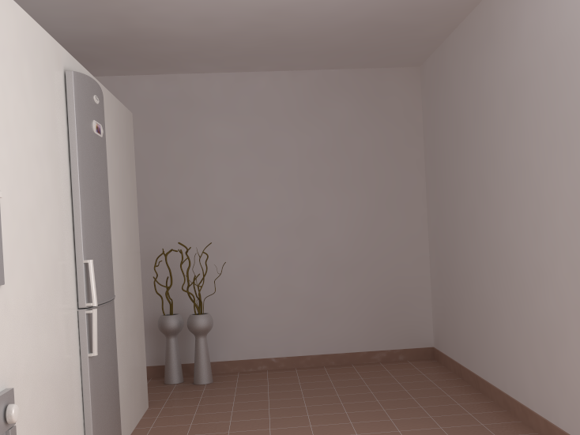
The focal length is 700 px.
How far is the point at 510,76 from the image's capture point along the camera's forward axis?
3.86 meters

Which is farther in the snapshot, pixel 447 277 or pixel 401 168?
pixel 401 168

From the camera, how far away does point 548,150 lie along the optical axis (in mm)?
3379

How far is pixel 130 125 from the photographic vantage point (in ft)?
15.6

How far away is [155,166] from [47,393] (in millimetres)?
3398

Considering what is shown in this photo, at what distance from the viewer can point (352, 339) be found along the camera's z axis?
5.89 meters

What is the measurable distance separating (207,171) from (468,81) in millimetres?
2313

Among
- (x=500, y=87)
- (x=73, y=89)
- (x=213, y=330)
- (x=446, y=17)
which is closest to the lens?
(x=73, y=89)

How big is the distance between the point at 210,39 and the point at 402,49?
4.87ft

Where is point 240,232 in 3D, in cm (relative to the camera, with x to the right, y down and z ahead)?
(-41, 13, 588)

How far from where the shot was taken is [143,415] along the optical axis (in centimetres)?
456

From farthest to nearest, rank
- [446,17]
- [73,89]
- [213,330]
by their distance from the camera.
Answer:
[213,330], [446,17], [73,89]

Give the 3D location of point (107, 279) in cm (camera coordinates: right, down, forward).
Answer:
(-88, 30, 344)

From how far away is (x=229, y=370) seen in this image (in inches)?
229

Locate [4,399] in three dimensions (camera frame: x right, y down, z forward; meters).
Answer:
(-0.86, 0.55, 2.15)

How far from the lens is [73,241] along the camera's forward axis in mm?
3145

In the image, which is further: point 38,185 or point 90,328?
point 90,328

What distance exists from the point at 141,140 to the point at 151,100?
0.34 metres

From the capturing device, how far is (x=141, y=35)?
4.77 m

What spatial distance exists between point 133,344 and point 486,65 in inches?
109

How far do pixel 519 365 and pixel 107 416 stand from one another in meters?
2.24

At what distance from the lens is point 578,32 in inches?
119

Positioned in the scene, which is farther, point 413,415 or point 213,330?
point 213,330
